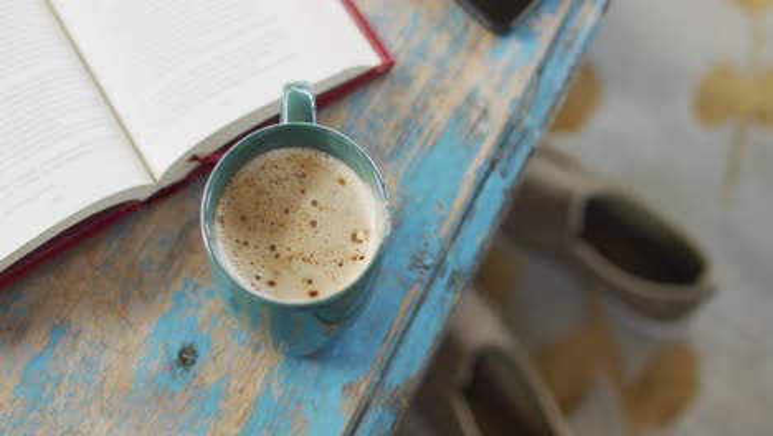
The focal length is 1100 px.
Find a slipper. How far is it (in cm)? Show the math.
Pixel: (608, 238)
Edges: (522, 182), (706, 299)
Size in pixels = sqrt((706 - 522)^2 + (299 - 182)^2) = 218 px
Actual size ≈ 18.2 cm
Distance from the camera = focal length * actual size / size in pixels = 1100 * 18.2 / 218 = 91.8 cm
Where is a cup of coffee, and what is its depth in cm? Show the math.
Pixel: (294, 228)
Edges: (294, 83), (294, 354)
Size in pixels = 354 - 83 = 271 px
Actual size ≈ 13.2 cm
Distance from the camera = focal length * actual size / size in pixels = 1100 * 13.2 / 271 = 53.6 cm
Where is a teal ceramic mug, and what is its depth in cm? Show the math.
Pixel: (265, 308)
Edges: (291, 83), (294, 354)
Size in pixels = sqrt((294 - 291)^2 + (354 - 83)^2) = 271 px
Actual size ≈ 13.1 cm
Distance from the camera = focal length * actual size / size in pixels = 1100 * 13.1 / 271 = 53.2 cm
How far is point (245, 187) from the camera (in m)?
0.54
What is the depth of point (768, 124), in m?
1.08
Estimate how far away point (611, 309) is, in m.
1.01
